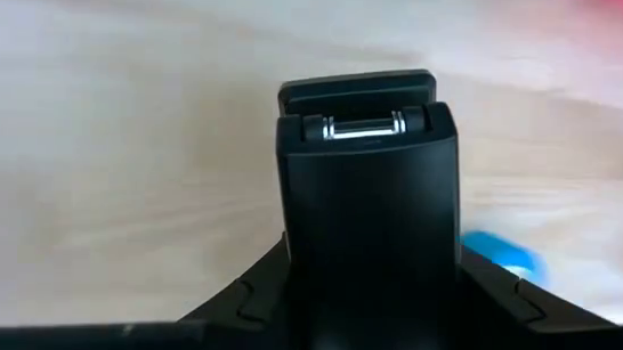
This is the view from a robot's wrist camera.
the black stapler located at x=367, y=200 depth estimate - 7cm
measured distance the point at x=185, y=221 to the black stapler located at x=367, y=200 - 10cm
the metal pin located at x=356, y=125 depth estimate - 7cm
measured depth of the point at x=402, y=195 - 6cm
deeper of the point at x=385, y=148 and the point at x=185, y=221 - The point at x=185, y=221
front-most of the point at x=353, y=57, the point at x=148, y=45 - The point at x=148, y=45
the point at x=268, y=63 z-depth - 14cm
